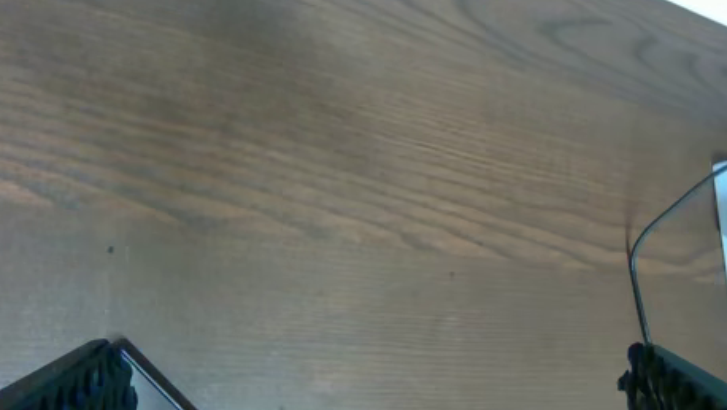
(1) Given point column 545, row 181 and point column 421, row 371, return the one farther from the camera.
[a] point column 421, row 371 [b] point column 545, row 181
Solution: b
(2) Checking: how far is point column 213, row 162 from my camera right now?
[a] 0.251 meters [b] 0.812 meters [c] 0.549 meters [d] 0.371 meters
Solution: d
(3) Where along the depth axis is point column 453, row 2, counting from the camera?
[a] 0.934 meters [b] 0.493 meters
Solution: b
